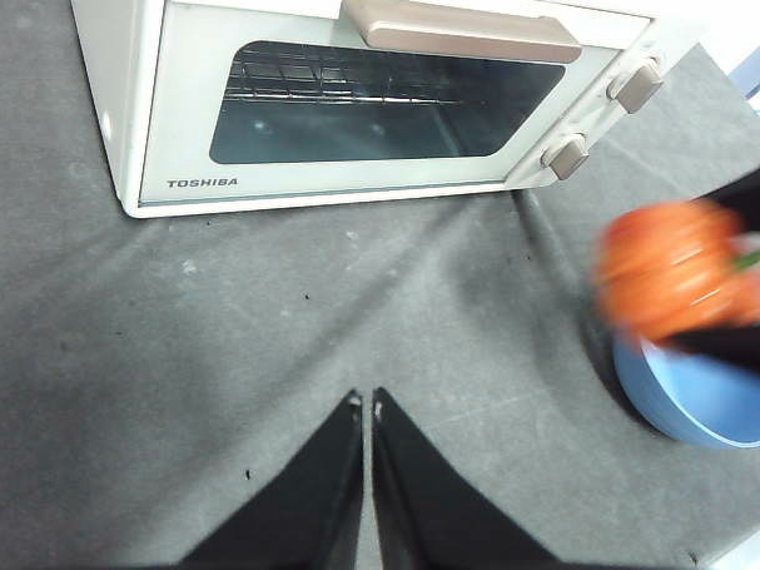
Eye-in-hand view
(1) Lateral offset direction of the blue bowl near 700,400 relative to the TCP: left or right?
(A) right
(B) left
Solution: A
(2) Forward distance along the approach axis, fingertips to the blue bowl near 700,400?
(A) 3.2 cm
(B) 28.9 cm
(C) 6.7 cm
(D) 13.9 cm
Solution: B
